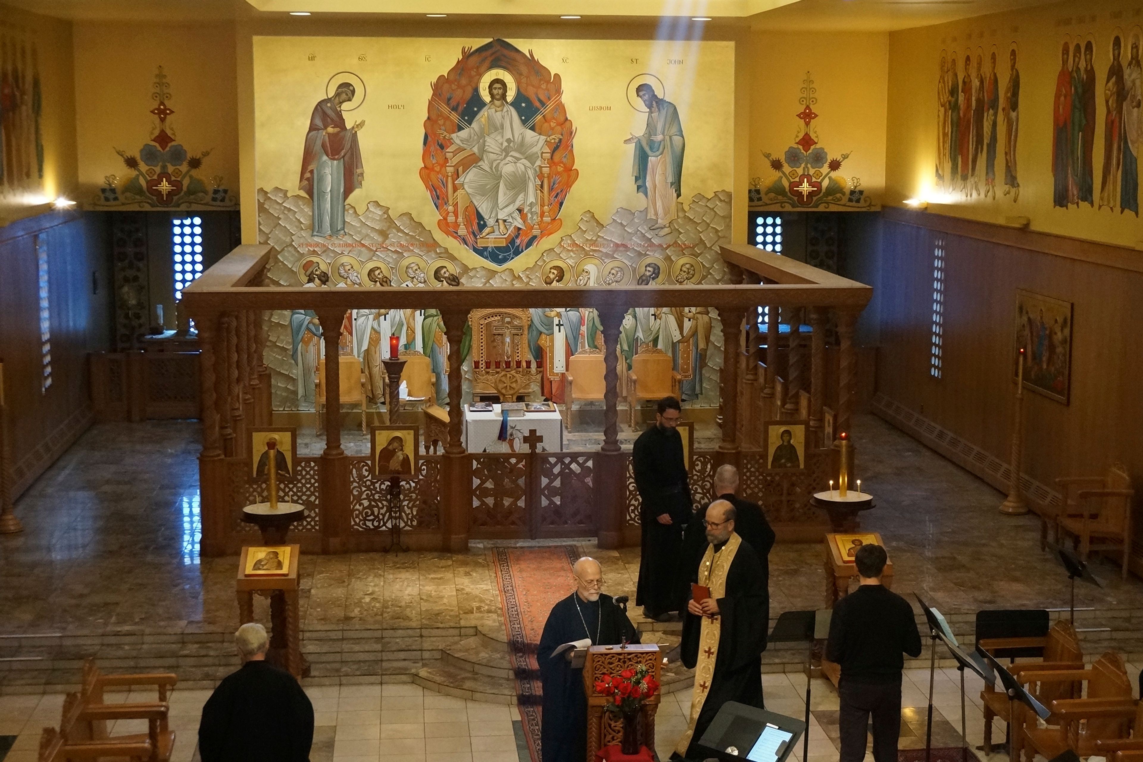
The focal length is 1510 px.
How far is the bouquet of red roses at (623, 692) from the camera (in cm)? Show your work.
Edge pixels: (595, 692), (652, 676)
True size ≈ 32.1 cm
Size in the image = √((652 − 595)² + (692 − 676)²) = 59 px
Distance from the camera = focal length × true size / size in the image = 1510 × 32.1 / 59 = 821.5 cm
